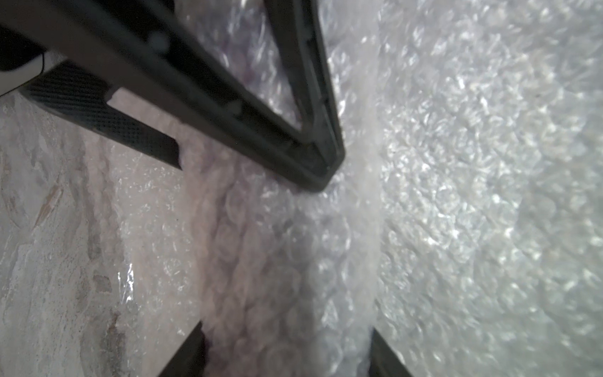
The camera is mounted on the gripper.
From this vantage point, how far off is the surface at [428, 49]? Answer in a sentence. Measured from the camera, the surface at [428, 49] is 10.6 centimetres away.
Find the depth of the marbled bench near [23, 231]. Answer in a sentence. The z-distance from the camera to the marbled bench near [23, 231] is 18.4 centimetres.
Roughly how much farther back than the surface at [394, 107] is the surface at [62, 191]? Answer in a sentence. The distance from the camera to the surface at [62, 191] exceeds that to the surface at [394, 107] by 6.0 centimetres.
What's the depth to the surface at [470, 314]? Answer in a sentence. The depth of the surface at [470, 314] is 10.4 centimetres.
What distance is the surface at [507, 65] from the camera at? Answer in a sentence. In camera coordinates, the surface at [507, 65] has a depth of 9.9 centimetres.
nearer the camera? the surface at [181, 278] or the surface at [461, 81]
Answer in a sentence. Looking at the surface at [181, 278] and the surface at [461, 81], what sits nearer the lens is the surface at [461, 81].
